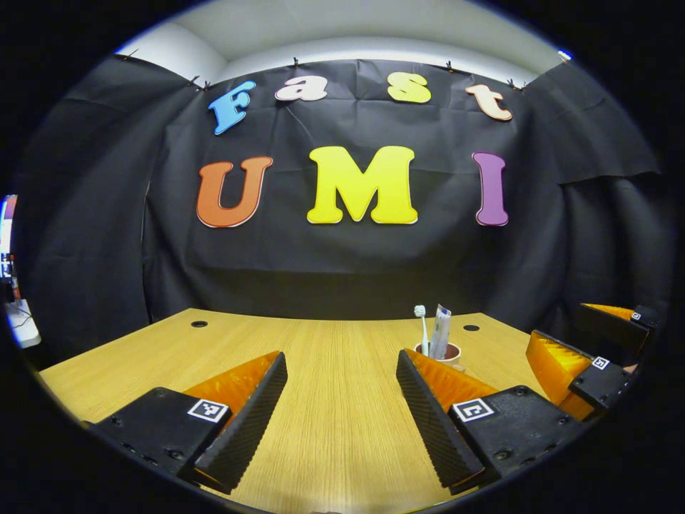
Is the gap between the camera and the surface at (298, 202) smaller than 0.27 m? no
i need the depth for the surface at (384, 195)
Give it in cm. 45.2
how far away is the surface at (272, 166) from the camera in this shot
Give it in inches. 18.4
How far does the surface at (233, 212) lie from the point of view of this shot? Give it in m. 0.461
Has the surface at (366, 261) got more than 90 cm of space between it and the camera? no
